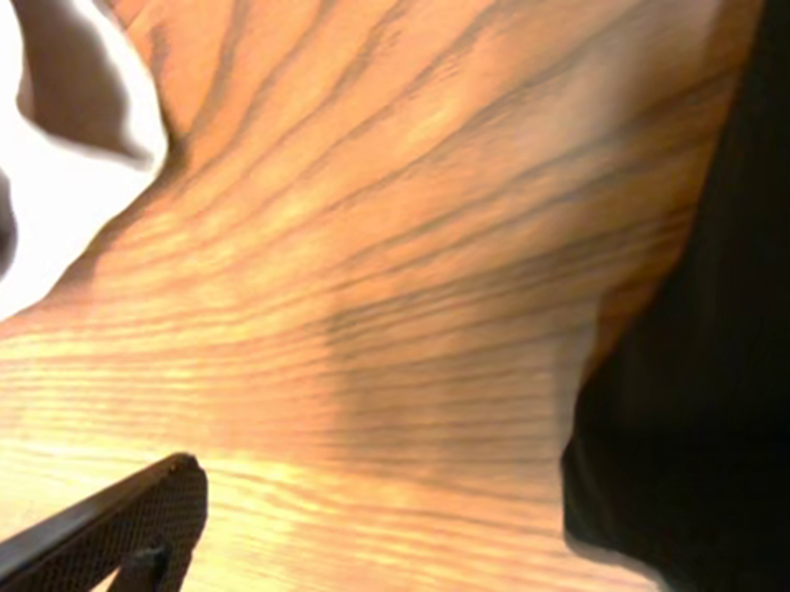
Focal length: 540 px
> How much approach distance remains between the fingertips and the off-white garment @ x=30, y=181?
0.058 meters
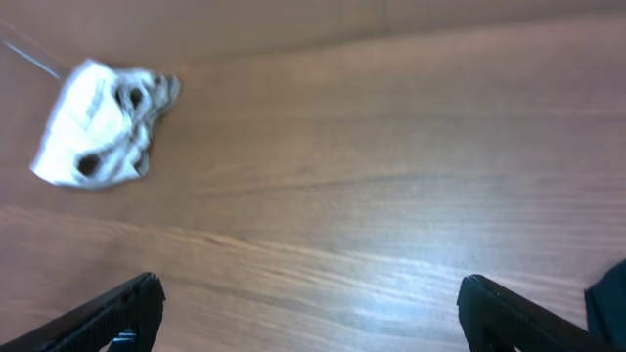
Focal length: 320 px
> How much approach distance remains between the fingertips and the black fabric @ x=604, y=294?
0.168 meters
